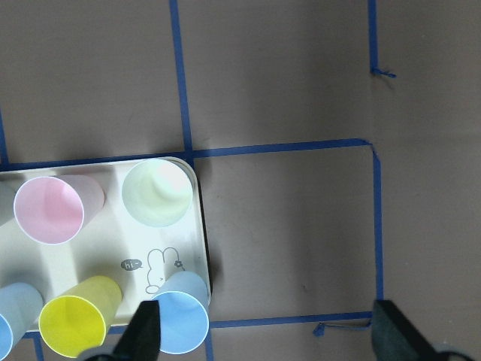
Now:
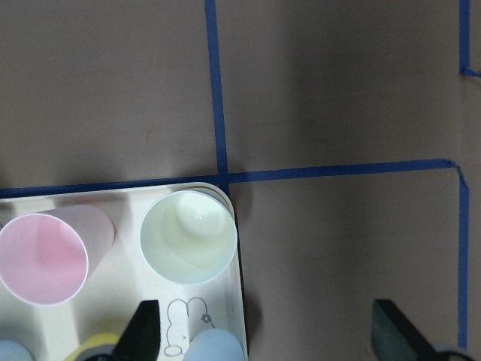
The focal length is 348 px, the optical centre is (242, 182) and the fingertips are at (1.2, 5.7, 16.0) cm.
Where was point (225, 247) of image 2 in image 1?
[191, 207]
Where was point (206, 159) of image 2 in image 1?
[175, 139]
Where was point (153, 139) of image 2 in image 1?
[133, 124]
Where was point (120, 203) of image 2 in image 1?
[108, 174]
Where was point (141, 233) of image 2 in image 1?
[122, 191]
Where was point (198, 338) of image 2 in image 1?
[172, 278]
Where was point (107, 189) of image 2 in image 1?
[98, 163]
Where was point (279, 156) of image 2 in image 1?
[231, 137]
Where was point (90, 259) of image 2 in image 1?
[85, 215]
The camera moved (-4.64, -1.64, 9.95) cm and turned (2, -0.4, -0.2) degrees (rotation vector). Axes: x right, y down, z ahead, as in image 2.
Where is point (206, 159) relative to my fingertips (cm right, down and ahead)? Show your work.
In image 1: (175, 139)
Lens distortion: small
With the camera's turn undone = (175, 139) rotated by (-2, 0.4, 0.2) degrees = (178, 151)
Disparity in x = 178 - 206 = -28 px
Pixels from centre = 178 - 242 = -64 px
Depth = (focal length * move right - pixels from centre * move ahead) / disparity = (348 * (-4.64) - (-64) * 9.95) / (-28) = (-1614.72 - (-636.8)) / (-28) = -977.92 / (-28) = 34.9 cm
Right of the camera = (x - centre x) * depth / focal length = (206 - 242) * 34.9 / 348 = -3.6 cm
Down from the camera = (y - centre y) * depth / focal length = (159 - 182) * 34.9 / 348 = -2.3 cm
Offset = (right, down, depth) - fingertips = (-3.6, -2.3, 34.9) - (1.2, 5.7, 16.0) = (-4.8, -8.0, 18.9) cm
Between the fingers? no
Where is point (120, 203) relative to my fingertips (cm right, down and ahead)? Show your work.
In image 1: (108, 174)
Lens distortion: small
With the camera's turn undone = (108, 174) rotated by (-2, 0.4, 0.2) degrees = (111, 186)
Disparity in y = 186 - 203 = -17 px
Pixels from centre = 186 - 182 = 4 px
Depth = (focal length * move down - pixels from centre * move ahead) / disparity = (348 * (-1.64) - 4 * 9.95) / (-17) = (-570.72 - 39.8) / (-17) = -610.52 / (-17) = 35.9 cm
Right of the camera = (x - centre x) * depth / focal length = (120 - 242) * 35.9 / 348 = -12.6 cm
Down from the camera = (y - centre y) * depth / focal length = (203 - 182) * 35.9 / 348 = 2.2 cm
Offset = (right, down, depth) - fingertips = (-12.6, 2.2, 35.9) - (1.2, 5.7, 16.0) = (-13.8, -3.5, 19.9) cm
Between the fingers? no
